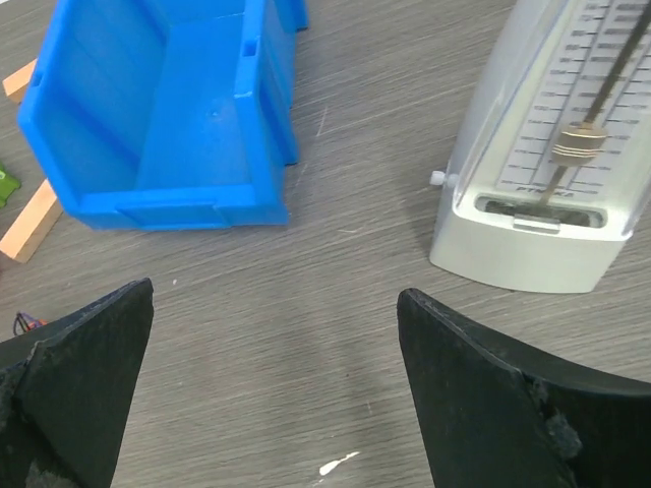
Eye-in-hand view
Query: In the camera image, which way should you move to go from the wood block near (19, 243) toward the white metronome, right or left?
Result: right
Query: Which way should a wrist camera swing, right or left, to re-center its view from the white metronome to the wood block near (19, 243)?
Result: left
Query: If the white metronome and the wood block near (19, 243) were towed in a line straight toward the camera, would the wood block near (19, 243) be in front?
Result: no
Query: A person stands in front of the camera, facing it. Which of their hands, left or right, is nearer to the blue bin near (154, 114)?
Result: right
